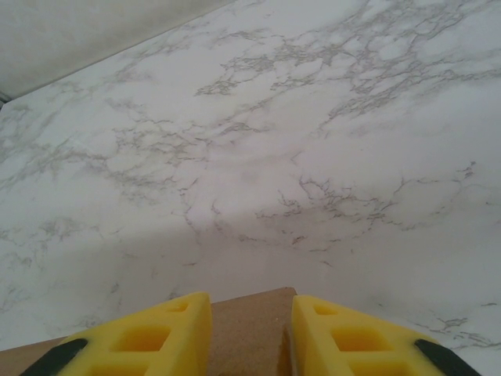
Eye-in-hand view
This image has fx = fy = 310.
In the end effector's own frame, reaching the plain brown cardboard box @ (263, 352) takes a move of 0 centimetres to the right, 1 centimetre down and 1 centimetre back.
